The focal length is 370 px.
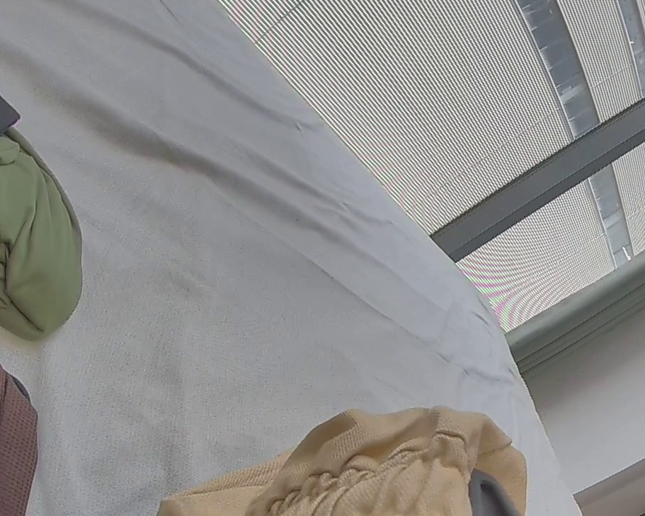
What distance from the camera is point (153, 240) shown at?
345mm

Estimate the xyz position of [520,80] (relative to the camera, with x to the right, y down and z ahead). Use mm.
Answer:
(663, -663, 1120)

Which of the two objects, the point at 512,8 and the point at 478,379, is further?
the point at 512,8

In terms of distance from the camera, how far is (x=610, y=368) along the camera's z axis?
1.570 metres

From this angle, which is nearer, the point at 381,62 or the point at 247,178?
the point at 247,178

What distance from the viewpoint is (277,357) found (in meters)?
0.381

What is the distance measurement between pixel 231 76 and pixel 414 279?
0.603 meters

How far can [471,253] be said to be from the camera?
1479 millimetres

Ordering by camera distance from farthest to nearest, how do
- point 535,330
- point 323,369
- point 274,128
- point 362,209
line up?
point 535,330 → point 362,209 → point 274,128 → point 323,369

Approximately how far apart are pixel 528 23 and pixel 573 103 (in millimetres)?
392

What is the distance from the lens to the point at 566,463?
4.905 feet

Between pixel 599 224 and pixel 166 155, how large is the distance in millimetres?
1758

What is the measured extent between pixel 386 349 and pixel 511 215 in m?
1.066

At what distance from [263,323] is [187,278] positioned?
0.092 meters

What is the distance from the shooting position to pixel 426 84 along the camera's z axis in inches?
45.32

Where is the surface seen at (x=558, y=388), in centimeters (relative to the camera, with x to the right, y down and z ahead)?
(132.5, 77.1, 174.0)

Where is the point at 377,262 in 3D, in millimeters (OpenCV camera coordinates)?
(112, 9, 757)

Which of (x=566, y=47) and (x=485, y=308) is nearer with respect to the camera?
(x=566, y=47)

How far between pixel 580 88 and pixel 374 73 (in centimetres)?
80.6

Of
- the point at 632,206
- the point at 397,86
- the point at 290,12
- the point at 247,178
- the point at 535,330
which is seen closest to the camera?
the point at 247,178

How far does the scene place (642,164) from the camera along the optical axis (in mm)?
1194

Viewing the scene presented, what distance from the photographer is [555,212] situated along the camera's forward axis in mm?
1358

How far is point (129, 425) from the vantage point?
0.766 feet
